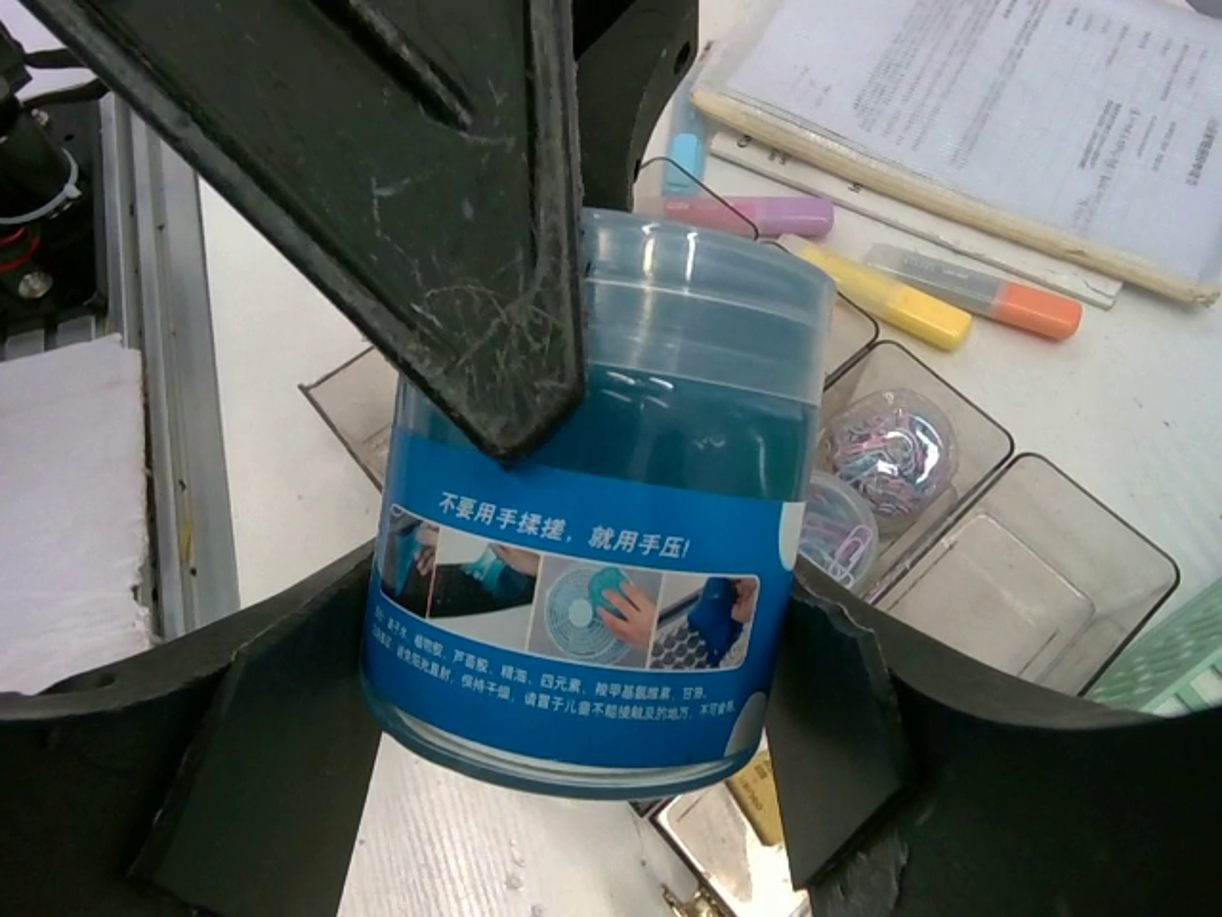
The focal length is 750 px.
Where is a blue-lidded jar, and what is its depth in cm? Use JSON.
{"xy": [579, 602], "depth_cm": 9.2}
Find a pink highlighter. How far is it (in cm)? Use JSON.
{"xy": [808, 218], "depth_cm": 43.7}
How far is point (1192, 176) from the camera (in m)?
0.445
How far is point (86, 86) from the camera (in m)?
0.530
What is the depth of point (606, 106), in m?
0.164
